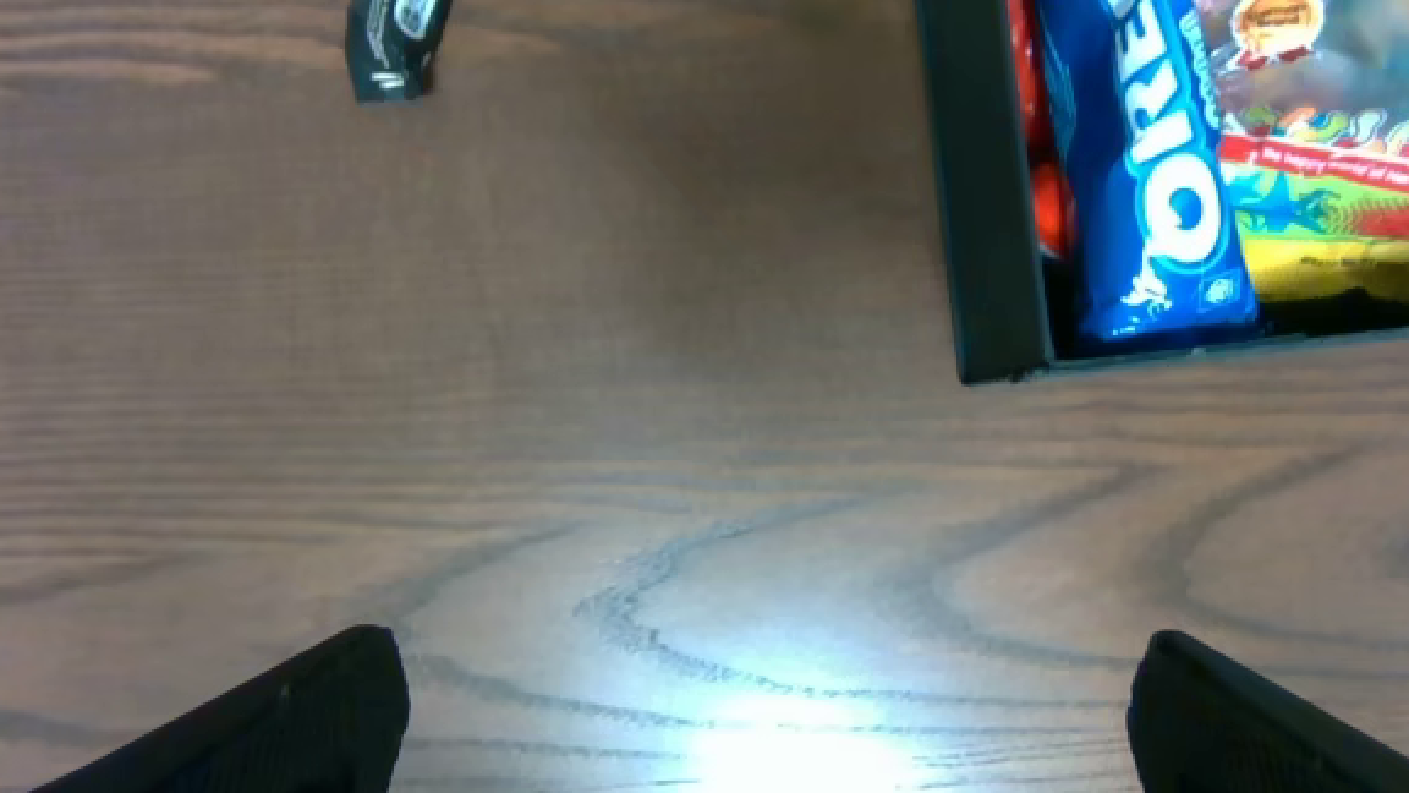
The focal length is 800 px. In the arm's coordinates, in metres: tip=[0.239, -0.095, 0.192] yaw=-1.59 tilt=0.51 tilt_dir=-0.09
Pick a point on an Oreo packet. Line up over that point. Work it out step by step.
Oreo packet: at (1133, 101)
Where the gripper would land: (739, 515)
Gap right in the picture ~ 0.105 m
Gap up in the picture ~ 0.120 m
Picture right, in the arm's axes = (cos(yaw), sin(yaw)) = (cos(-1.59), sin(-1.59)) = (-0.019, -1.000)
Picture up, in the arm's axes = (-sin(yaw), cos(yaw)) = (1.000, -0.019)
Move = gap right * picture right + gap up * picture up = 0.105 * (-0.019, -1.000) + 0.120 * (1.000, -0.019) = (0.118, -0.107) m
Goal = tip + move = (0.239, -0.095) + (0.118, -0.107) = (0.357, -0.202) m
Distance to move = sqrt(0.118**2 + (-0.107)**2) = 0.159 m
Lined up already (within 0.02 m)? 0.159 >= 0.02, so no
